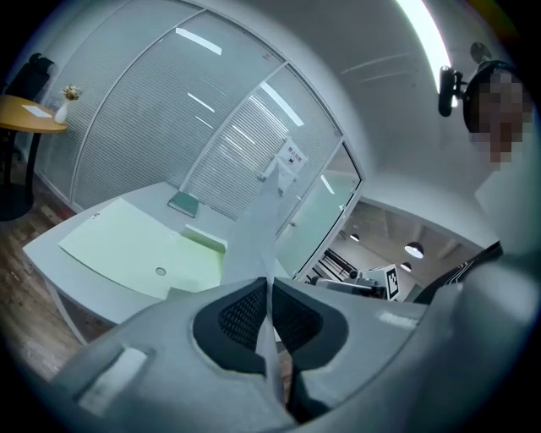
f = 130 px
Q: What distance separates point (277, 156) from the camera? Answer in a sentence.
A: From the viewpoint of this photo, point (277, 156) is 116.3cm away.
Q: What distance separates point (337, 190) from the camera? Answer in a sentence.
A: From the viewpoint of this photo, point (337, 190) is 190.9cm away.
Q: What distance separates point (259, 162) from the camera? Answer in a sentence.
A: From the viewpoint of this photo, point (259, 162) is 111.8cm away.
